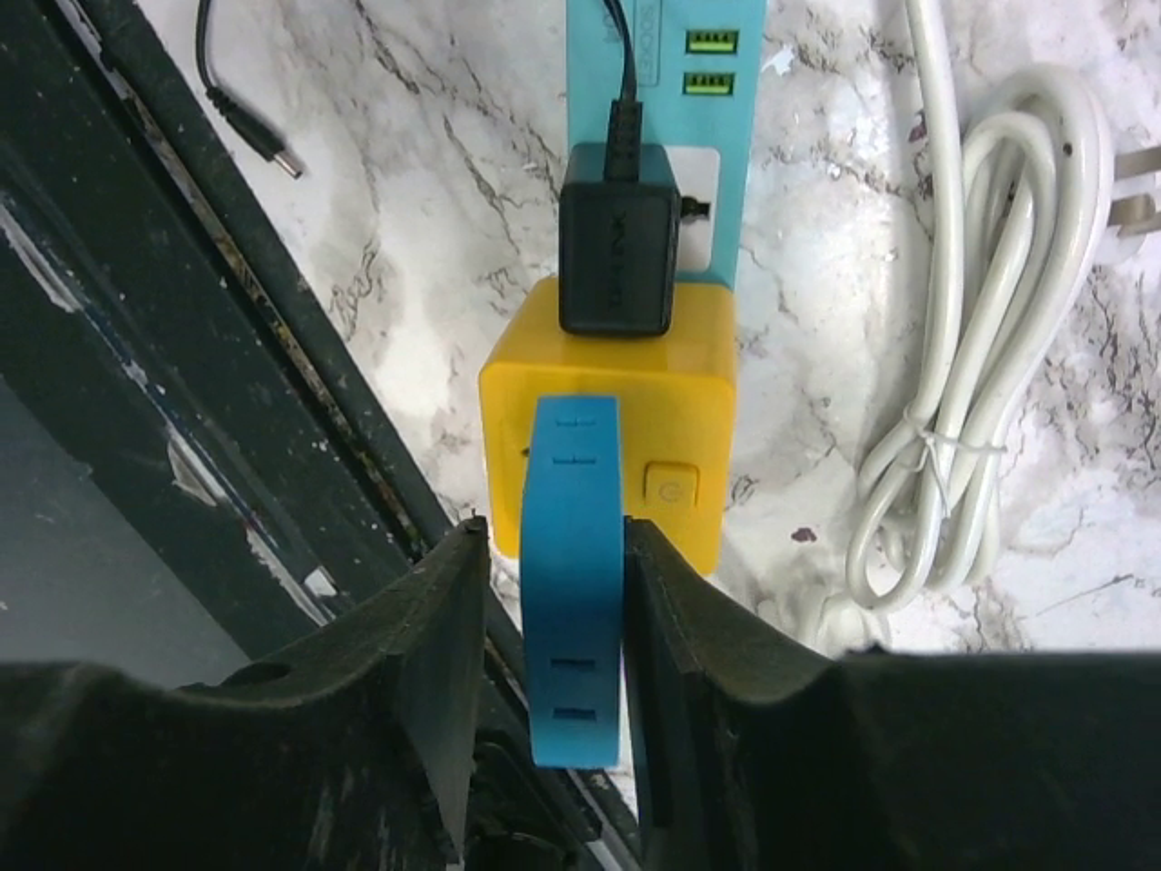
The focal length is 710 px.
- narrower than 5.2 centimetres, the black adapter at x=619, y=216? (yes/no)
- yes
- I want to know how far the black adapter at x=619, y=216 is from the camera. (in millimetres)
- 151 millimetres
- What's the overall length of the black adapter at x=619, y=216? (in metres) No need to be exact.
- 0.04 metres
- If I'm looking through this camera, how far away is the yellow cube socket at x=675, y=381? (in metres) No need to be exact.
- 0.16 metres
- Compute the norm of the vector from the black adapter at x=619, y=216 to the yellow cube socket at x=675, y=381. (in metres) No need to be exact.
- 0.04 metres
